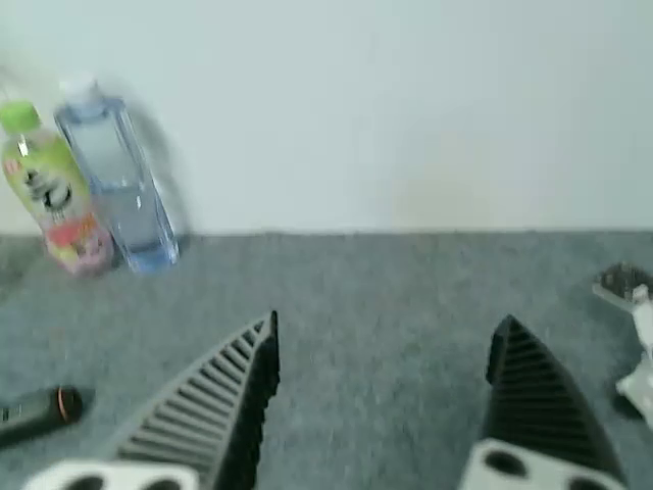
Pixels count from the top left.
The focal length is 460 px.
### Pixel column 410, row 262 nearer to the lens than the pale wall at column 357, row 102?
nope

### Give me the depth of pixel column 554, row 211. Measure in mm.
560 millimeters

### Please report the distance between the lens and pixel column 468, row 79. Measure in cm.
45.0 centimeters

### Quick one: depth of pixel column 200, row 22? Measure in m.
0.420 meters

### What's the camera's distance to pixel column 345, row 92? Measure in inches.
18.1 inches

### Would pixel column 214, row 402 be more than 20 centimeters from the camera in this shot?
nope

